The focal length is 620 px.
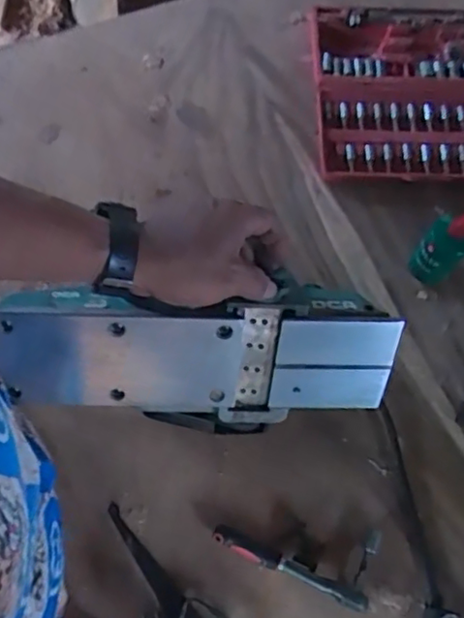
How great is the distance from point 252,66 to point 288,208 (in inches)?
8.25

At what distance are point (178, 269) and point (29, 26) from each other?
1.011 m

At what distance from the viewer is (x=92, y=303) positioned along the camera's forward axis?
0.512m

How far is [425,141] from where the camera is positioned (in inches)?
29.93

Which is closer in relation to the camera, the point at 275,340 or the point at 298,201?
the point at 275,340

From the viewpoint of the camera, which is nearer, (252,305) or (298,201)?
(252,305)

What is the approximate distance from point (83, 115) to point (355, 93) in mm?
336

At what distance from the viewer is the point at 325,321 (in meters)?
0.523

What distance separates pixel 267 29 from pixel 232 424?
56.1 centimetres

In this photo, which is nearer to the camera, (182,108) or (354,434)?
(354,434)

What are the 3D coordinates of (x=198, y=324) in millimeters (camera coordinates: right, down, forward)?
(-28, 13, 506)

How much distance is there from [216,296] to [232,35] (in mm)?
557

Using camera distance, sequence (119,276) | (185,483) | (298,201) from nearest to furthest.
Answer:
1. (119,276)
2. (185,483)
3. (298,201)

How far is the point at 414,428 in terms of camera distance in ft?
2.064

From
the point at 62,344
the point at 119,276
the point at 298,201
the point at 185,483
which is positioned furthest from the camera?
the point at 298,201

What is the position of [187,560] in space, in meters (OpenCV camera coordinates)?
(-0.042, 0.236, 0.565)

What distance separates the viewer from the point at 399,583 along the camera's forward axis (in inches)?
22.64

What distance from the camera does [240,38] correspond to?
86.4 cm

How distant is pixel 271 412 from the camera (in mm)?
572

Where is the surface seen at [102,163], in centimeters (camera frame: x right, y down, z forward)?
(-15.8, -17.6, 75.0)

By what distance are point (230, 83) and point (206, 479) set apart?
48.8 centimetres

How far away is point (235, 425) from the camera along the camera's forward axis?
1.901ft

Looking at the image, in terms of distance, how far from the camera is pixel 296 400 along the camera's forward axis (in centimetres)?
56.5
